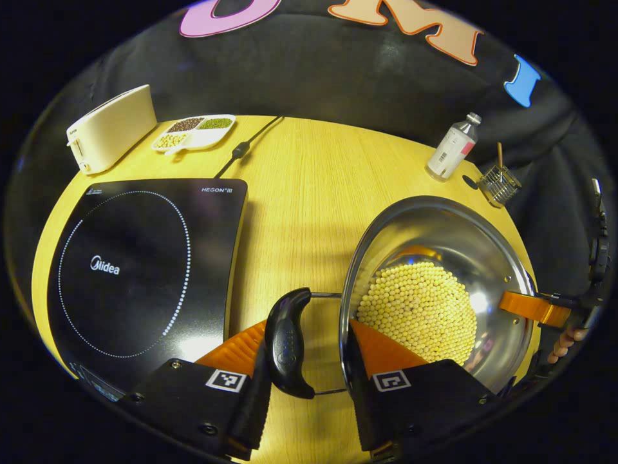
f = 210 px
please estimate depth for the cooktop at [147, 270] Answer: 12.9 cm.
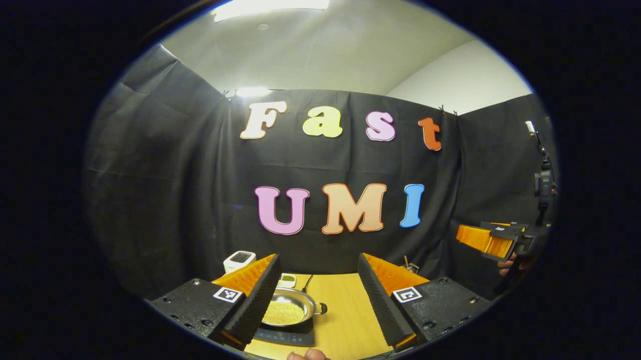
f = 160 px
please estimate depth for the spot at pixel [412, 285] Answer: 6.8 cm.
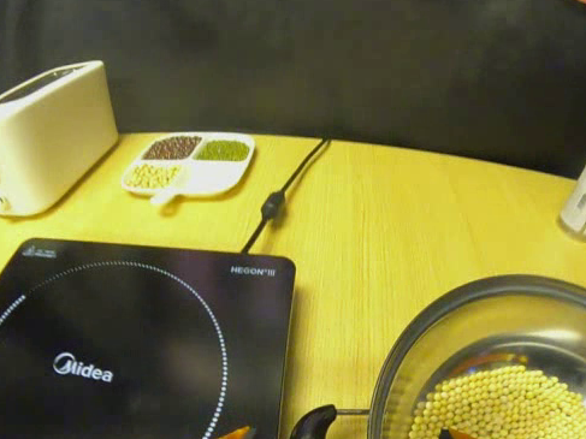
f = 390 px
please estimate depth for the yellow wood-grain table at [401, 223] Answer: 39.9 cm.
